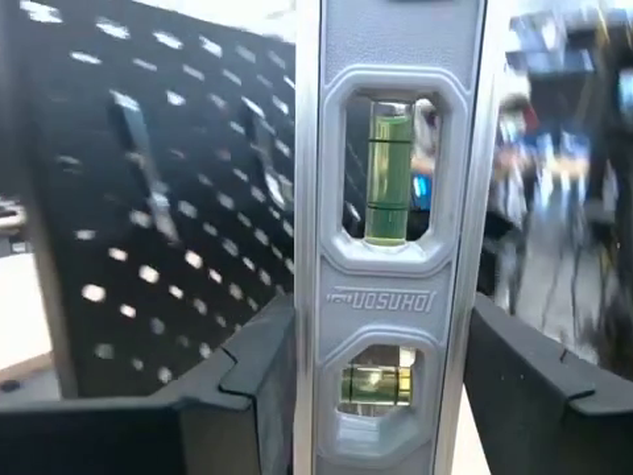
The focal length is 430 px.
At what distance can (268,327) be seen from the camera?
3.30 inches

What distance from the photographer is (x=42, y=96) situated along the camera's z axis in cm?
16.1

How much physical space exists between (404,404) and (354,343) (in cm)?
2.5

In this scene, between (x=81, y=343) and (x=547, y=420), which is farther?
(x=81, y=343)

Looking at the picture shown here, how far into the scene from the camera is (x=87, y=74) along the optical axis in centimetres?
17.2

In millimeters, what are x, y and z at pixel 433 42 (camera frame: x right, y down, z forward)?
(22, -37, 80)

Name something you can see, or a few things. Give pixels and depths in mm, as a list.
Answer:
- silver level (387,238): 96 mm

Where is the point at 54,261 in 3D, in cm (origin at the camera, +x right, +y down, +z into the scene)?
(-9.7, 0.9, 16.6)

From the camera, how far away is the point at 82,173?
0.17 metres

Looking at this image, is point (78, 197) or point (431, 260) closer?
point (431, 260)

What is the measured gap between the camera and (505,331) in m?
0.08

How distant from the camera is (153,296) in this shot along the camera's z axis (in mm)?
201

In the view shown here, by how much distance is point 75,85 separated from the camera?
0.554ft

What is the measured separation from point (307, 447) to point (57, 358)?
0.406 ft

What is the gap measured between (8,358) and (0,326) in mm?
168

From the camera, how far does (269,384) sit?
2.47 inches

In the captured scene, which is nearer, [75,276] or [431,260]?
[431,260]

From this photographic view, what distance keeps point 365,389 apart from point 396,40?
8.0 cm
